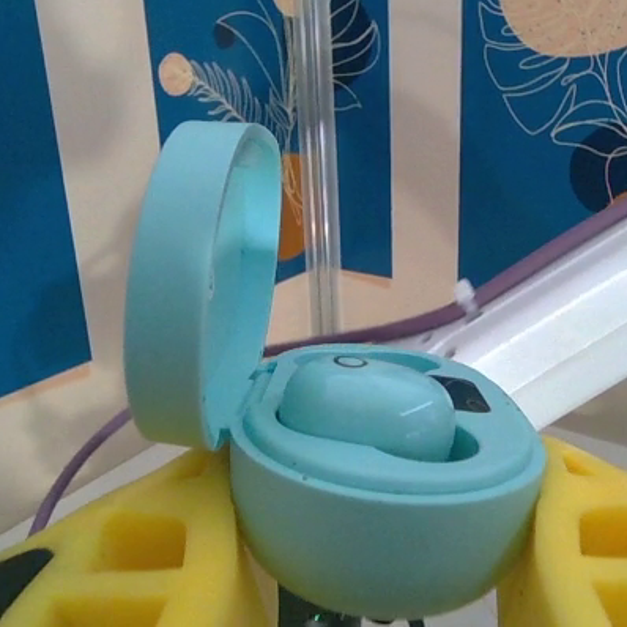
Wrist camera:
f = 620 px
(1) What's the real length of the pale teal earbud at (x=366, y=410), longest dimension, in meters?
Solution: 0.021
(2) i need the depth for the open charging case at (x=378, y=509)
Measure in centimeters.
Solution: 6.0
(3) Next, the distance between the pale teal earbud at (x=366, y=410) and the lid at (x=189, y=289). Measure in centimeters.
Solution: 2.4
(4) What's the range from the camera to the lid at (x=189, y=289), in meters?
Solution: 0.059
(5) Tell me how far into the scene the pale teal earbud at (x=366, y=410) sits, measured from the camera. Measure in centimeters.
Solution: 7.0
